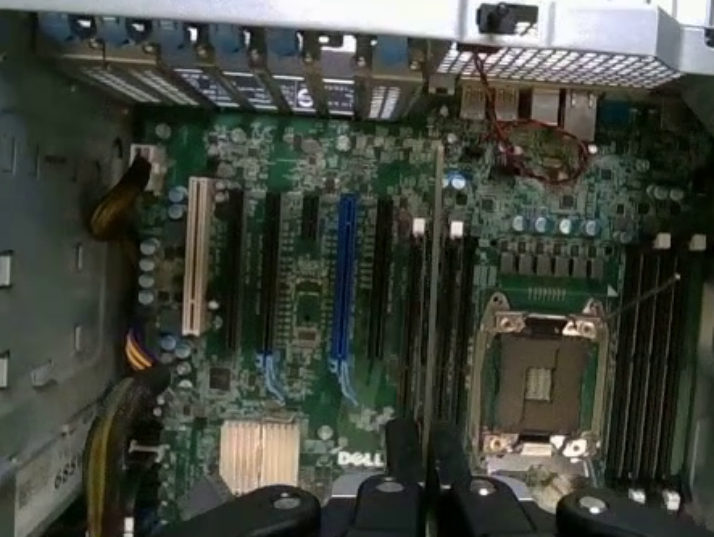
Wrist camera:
> Find the distance between the CPU socket at (540, 381) and the camera. A rough figure will do.
approximately 37 cm
> How do the spot at (187, 54) and the spot at (560, 154) compare, which is closer to the camera?
the spot at (187, 54)
> Please determine whether the spot at (329, 283) is closer to the camera than the spot at (400, 89).
no
> Measure how far the CPU socket at (540, 381) and the spot at (187, 54) are from each other. A rough figure will do.
approximately 26 cm
